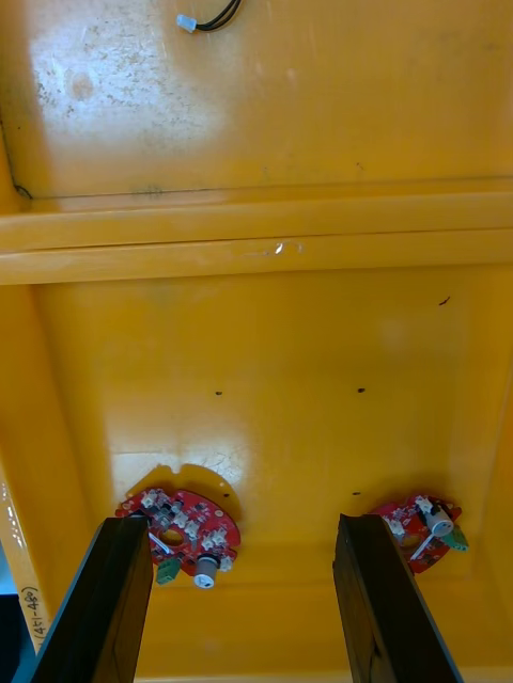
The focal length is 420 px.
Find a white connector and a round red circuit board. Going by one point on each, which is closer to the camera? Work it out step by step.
White connector: at (184, 22), depth ≈ 20.4 cm
Round red circuit board: at (192, 525), depth ≈ 29.9 cm
Depths: 20.4 < 29.9
Closer to the camera: white connector
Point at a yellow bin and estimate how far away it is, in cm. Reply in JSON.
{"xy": [223, 261], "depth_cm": 18.5}
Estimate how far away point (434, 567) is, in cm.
33.2
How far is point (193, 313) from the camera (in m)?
0.260
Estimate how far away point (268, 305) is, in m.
0.259
